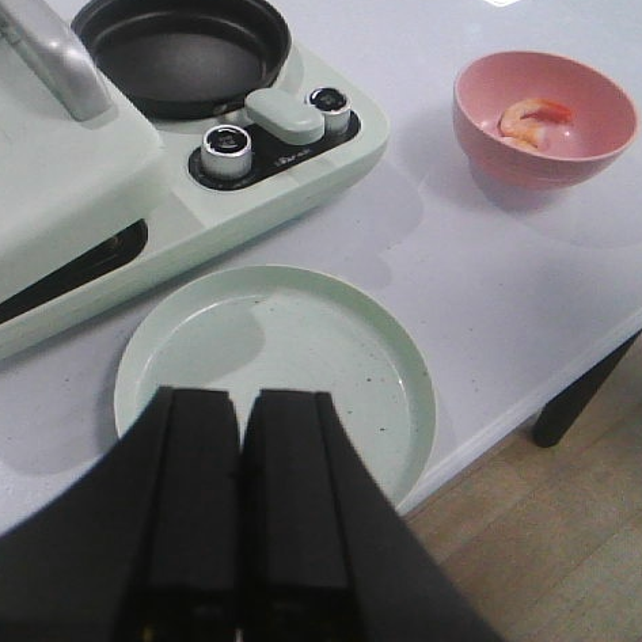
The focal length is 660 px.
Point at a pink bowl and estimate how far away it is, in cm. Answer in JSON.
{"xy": [580, 147], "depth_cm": 53.5}
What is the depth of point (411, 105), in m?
0.586
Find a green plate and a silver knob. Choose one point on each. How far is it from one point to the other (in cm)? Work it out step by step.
Green plate: at (246, 330), depth ~ 42.7 cm
Silver knob: at (224, 154), depth ~ 41.9 cm
Difference in the image plane ~ 11.3 cm
Depth difference = 42.7 - 41.9 = 0.8 cm
Total distance = sqrt(difference in the image plane**2 + depth difference**2) = sqrt(11.3**2 + 0.8**2) = 11.3 cm
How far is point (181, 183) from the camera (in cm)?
43.2
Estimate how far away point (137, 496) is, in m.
0.081
